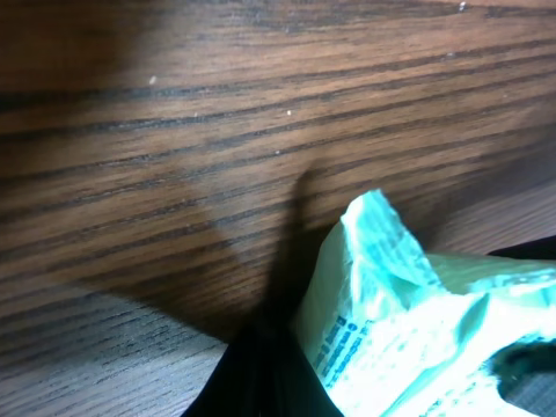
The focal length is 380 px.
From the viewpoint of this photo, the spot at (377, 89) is 0.071 m away.
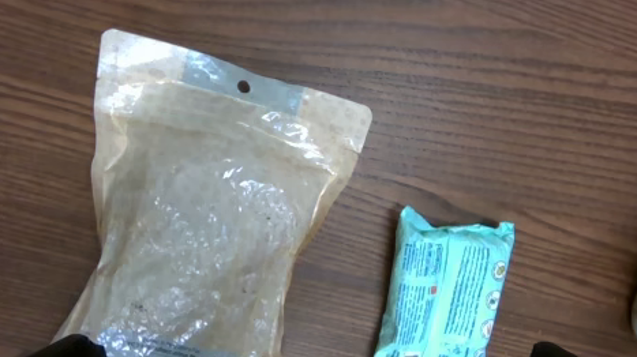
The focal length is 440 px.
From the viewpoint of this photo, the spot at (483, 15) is 0.304 m away.
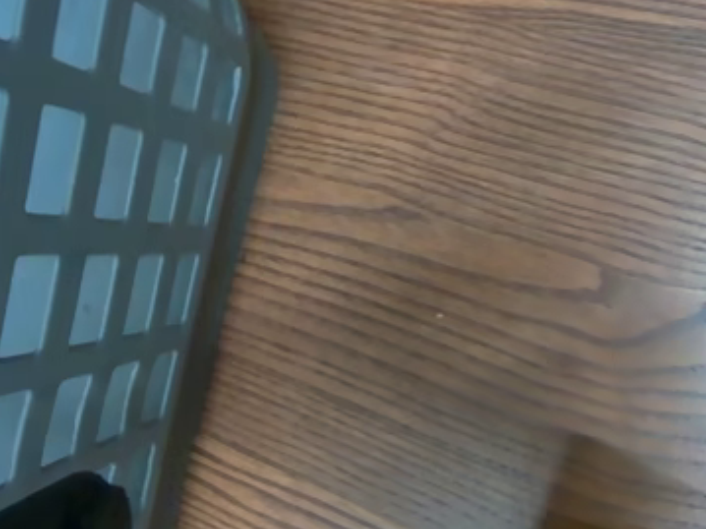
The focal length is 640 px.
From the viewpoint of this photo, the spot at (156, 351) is 0.227 m away.
